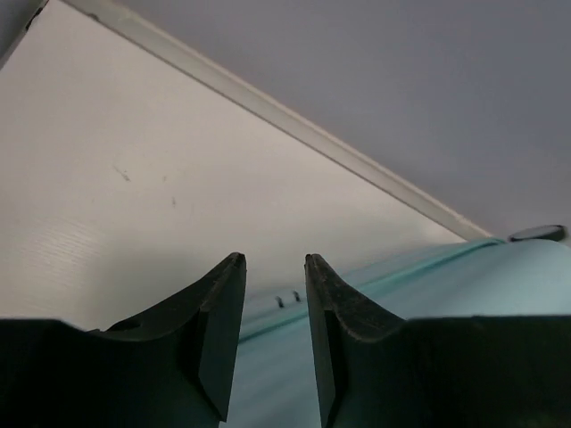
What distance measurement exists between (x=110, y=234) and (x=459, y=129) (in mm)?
385

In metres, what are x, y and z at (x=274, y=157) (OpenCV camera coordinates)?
(-0.019, -0.067, 0.439)

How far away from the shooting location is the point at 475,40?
11.27 inches

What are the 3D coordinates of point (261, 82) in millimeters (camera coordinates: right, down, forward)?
(-33, -153, 417)

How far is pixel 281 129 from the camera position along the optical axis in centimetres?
45.1

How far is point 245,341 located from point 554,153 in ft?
1.23

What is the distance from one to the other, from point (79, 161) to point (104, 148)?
0.089 feet

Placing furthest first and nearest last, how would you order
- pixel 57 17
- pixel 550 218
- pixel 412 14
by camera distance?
pixel 550 218
pixel 57 17
pixel 412 14

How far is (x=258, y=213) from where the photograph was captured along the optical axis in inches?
16.17

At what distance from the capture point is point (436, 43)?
30.0 cm

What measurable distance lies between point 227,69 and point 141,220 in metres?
0.20

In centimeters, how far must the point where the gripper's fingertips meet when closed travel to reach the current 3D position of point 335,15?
24.6

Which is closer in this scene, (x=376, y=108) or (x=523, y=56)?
(x=523, y=56)

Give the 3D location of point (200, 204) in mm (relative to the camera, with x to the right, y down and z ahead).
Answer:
(-98, -7, 384)

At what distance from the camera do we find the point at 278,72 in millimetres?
393

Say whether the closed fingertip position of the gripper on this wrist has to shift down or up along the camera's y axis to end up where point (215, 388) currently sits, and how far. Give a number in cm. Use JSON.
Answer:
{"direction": "down", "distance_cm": 2.9}

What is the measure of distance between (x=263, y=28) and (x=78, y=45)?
0.650 ft

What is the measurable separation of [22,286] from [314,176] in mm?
331

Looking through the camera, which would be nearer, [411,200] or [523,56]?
[523,56]

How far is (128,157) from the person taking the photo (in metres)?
0.37

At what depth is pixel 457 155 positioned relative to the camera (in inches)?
16.91

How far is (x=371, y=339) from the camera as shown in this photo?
0.137ft

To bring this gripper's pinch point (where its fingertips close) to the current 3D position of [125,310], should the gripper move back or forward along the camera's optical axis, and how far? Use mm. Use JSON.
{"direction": "forward", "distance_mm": 180}

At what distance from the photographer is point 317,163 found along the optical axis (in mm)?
469

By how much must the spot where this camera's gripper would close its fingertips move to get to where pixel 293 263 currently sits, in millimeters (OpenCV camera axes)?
(10, 46, 270)

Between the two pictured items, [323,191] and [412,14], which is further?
[323,191]

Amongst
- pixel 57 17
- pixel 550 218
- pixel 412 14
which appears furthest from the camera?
pixel 550 218
